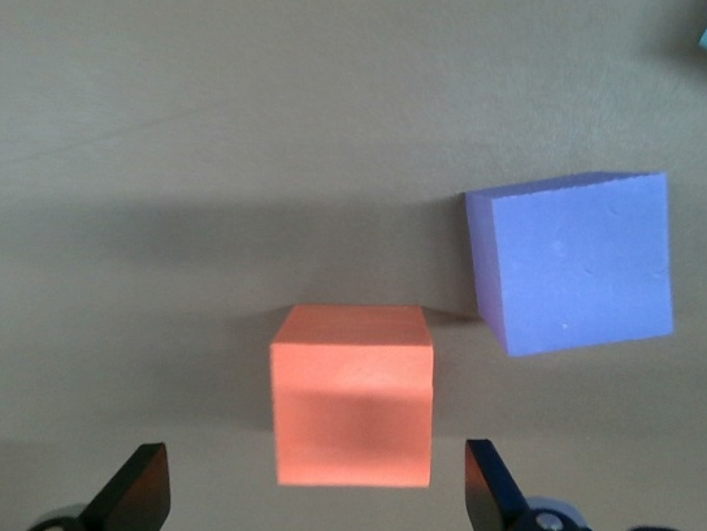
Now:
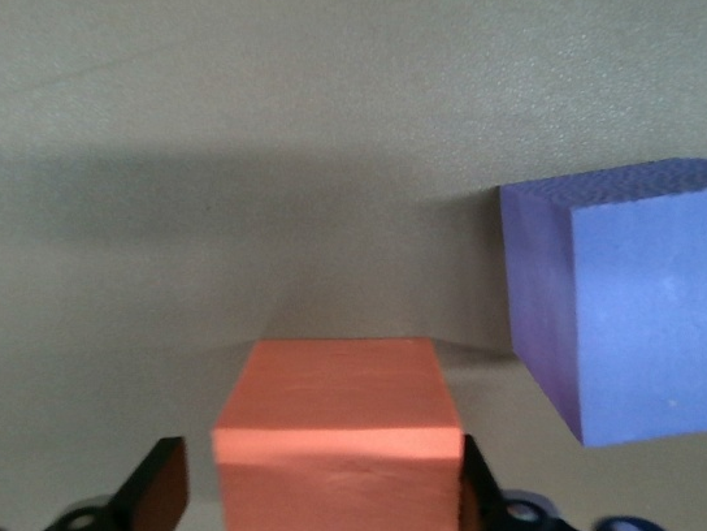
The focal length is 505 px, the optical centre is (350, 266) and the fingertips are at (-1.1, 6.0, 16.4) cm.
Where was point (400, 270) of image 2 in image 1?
[396, 254]
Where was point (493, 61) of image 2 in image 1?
[457, 107]
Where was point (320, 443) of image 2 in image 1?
[341, 354]
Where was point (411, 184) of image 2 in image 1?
[402, 191]
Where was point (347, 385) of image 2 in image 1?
[359, 328]
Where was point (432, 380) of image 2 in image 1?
[418, 325]
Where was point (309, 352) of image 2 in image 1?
[333, 311]
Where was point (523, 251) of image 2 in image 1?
[476, 234]
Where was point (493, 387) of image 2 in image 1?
[465, 340]
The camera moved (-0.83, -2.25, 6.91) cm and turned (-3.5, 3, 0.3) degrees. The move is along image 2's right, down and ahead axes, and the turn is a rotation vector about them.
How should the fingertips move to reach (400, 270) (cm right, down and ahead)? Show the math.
In image 1: (396, 254)
Lens distortion: small
Corrected for the turn = (396, 254) rotated by (3.5, -3, -0.3) degrees = (369, 223)
Disparity in y = 223 − 270 = -47 px
Pixels from centre = 223 − 266 = -43 px
Depth = (focal length × move down − pixels from centre × move ahead) / disparity = (505 × (-2.25) − (-43) × 6.91) / (-47) = (-1136.25 − (-297.13)) / (-47) = -839.12 / (-47) = 17.9 cm
Right of the camera = (x − centre x) × depth / focal length = (400 − 350) × 17.9 / 505 = 1.8 cm
Down from the camera = (y − centre y) × depth / focal length = (270 − 266) × 17.9 / 505 = 0.1 cm
Offset = (right, down, depth) − fingertips = (1.8, 0.1, 17.9) − (-1.1, 6.0, 16.4) = (2.9, -5.9, 1.5) cm
Would closing now pinch that exact spot? no
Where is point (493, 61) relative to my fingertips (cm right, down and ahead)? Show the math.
In image 1: (457, 107)
Lens distortion: small
Corrected for the turn = (457, 107) rotated by (3.5, -3, -0.3) degrees = (431, 74)
Disparity in x = 431 − 493 = -62 px
Pixels from centre = 431 − 350 = 81 px
Depth = (focal length × move right − pixels from centre × move ahead) / disparity = (505 × (-0.83) − 81 × 6.91) / (-62) = (-419.15 − 559.71) / (-62) = -978.86 / (-62) = 15.8 cm
Right of the camera = (x − centre x) × depth / focal length = (493 − 350) × 15.8 / 505 = 4.5 cm
Down from the camera = (y − centre y) × depth / focal length = (61 − 266) × 15.8 / 505 = -6.4 cm
Offset = (right, down, depth) − fingertips = (4.5, -6.4, 15.8) − (-1.1, 6.0, 16.4) = (5.6, -12.4, -0.6) cm
Would closing now pinch that exact spot? no
